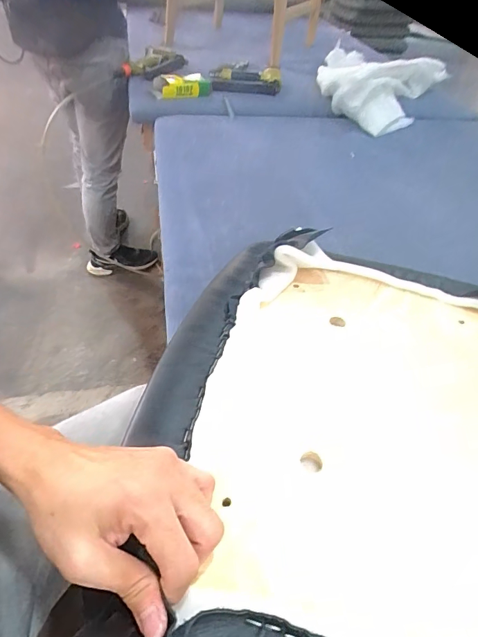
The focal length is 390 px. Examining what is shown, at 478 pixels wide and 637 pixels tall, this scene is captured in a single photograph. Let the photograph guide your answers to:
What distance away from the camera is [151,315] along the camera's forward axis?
1.519 meters

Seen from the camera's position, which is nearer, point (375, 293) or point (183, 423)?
point (183, 423)

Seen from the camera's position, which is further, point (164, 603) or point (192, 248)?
point (192, 248)

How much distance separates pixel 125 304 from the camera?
153.0 cm

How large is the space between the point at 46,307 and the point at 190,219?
3.577ft

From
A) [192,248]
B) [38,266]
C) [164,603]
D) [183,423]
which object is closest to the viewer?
[164,603]

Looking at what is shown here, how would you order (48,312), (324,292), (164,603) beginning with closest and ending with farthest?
1. (164,603)
2. (324,292)
3. (48,312)

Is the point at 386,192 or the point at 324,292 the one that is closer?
the point at 324,292

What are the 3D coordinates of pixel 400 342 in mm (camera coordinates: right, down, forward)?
(178, 26, 432)

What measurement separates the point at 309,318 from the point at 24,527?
1.129 feet

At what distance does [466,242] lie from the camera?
0.672 metres

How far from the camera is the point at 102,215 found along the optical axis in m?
1.494

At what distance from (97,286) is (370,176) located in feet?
3.907

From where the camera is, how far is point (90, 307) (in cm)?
153.6

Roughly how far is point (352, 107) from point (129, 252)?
1159 millimetres

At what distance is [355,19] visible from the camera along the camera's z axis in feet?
6.588

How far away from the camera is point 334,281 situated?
1.627 ft

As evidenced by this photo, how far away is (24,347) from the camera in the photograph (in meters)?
1.419

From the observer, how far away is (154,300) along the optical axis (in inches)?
60.93

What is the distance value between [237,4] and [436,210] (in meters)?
1.310

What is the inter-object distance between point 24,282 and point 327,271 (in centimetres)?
149.8

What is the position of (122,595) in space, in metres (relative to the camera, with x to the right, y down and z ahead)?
(-0.068, 0.163, 0.231)

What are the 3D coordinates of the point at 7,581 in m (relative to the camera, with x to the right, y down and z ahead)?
(-0.197, 0.224, 0.336)
